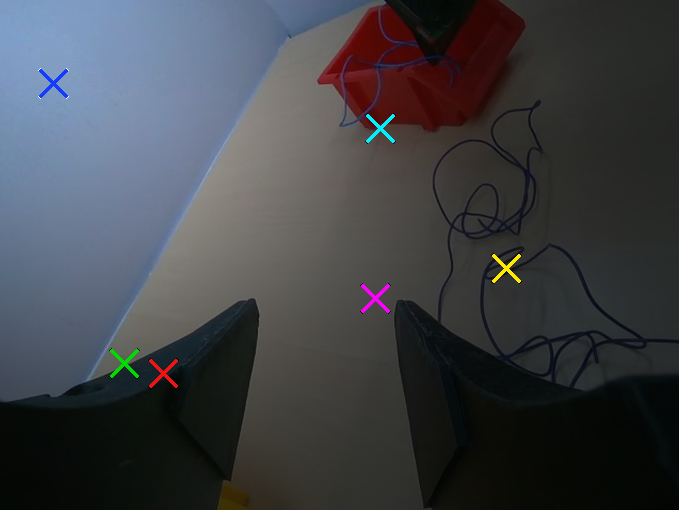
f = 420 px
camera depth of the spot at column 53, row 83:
531 millimetres
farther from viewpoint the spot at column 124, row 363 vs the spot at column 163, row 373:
the spot at column 124, row 363
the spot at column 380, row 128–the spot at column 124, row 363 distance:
435 millimetres
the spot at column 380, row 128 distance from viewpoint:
493 millimetres
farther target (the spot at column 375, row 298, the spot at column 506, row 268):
the spot at column 375, row 298
